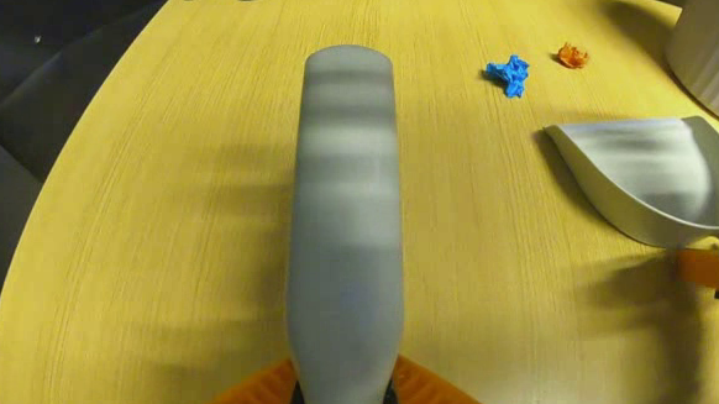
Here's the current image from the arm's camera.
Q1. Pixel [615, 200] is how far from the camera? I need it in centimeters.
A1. approx. 25.8 centimeters

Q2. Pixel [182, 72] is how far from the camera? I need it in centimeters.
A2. approx. 37.7 centimeters

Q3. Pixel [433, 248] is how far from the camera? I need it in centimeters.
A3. approx. 27.1 centimeters

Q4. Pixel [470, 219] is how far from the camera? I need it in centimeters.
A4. approx. 28.3 centimeters

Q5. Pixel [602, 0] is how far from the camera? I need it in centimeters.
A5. approx. 48.1 centimeters

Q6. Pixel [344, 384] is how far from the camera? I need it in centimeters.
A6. approx. 10.8 centimeters

